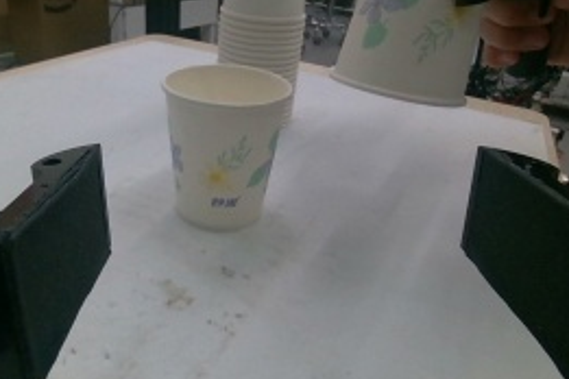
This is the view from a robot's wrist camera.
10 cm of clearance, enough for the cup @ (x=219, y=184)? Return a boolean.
true
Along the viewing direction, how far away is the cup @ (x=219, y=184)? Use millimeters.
256 mm
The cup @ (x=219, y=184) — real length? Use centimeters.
10.1 cm
